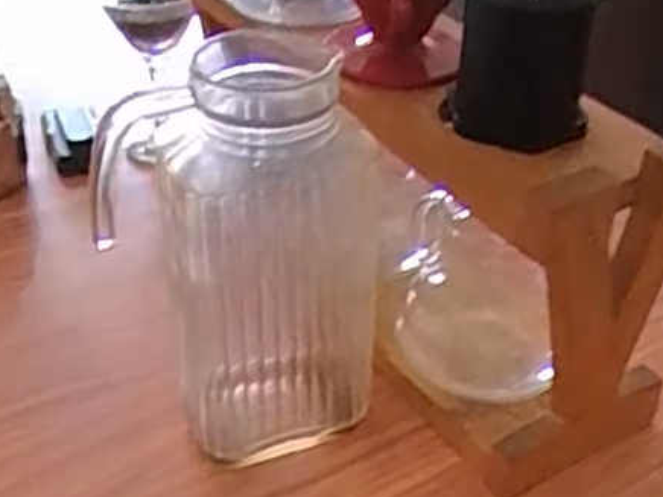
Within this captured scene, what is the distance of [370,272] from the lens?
542 millimetres

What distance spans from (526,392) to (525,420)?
1.8 cm

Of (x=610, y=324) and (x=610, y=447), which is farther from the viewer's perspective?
(x=610, y=447)

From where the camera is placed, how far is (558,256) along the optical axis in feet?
1.607

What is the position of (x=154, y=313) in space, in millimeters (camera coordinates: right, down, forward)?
(-127, 47, 705)

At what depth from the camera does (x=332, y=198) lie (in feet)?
1.631

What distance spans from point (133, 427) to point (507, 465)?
234 millimetres

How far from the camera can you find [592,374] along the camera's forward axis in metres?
0.568

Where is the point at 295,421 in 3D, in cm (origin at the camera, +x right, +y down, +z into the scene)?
(-2.1, 10.4, 59.0)

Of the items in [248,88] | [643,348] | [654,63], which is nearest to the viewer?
[248,88]

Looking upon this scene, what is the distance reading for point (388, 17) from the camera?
0.560 meters

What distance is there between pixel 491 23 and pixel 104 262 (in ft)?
1.239

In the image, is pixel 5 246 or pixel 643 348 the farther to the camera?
pixel 5 246

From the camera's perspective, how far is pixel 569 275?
0.505m

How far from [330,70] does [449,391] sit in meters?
0.247

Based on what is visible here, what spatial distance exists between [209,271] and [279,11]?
24.5 cm

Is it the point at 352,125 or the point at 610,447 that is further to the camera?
the point at 610,447

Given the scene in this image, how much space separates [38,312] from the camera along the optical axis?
71.5 cm

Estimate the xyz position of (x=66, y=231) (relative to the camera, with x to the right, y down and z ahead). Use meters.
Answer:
(-0.209, -0.013, 0.771)

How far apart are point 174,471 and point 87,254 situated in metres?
0.217

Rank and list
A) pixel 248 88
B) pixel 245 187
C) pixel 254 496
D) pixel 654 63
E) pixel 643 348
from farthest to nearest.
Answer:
pixel 654 63 > pixel 643 348 > pixel 254 496 > pixel 248 88 > pixel 245 187

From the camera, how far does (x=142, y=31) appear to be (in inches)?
31.37

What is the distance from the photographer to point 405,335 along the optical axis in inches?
25.53
